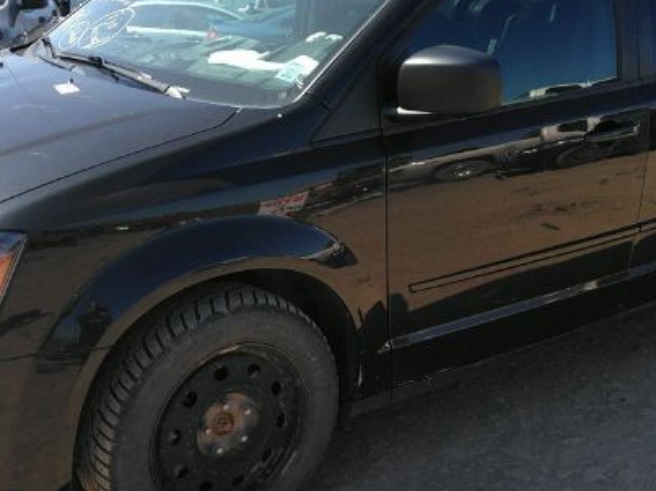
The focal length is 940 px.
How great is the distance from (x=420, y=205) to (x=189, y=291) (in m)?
0.77

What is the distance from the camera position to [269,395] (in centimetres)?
270

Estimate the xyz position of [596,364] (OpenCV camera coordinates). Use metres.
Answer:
(1.17, 0.52, 4.02)

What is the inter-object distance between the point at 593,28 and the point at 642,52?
242 millimetres

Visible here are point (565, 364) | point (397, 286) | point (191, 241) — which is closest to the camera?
point (191, 241)

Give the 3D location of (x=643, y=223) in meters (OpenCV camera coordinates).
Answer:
(1.20, -0.08, 3.51)

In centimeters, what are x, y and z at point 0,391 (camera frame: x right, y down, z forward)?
(-78, 35, 226)

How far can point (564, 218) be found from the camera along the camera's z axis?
322cm

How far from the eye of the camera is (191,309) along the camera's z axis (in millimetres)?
2486

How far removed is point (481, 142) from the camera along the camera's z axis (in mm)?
2944

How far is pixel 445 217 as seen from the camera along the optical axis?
2906 mm

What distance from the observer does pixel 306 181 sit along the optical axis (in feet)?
8.58

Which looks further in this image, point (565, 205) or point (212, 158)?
point (565, 205)

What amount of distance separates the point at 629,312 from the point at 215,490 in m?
1.86

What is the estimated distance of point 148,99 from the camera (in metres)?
2.79

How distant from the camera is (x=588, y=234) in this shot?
333cm

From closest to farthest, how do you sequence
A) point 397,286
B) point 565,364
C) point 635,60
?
point 397,286, point 635,60, point 565,364

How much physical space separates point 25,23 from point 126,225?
7.03 meters

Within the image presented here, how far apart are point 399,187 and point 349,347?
0.51 meters

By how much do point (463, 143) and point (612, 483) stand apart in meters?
1.27

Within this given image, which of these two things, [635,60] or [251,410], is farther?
[635,60]

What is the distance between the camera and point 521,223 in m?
3.10

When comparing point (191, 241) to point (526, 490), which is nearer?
point (191, 241)
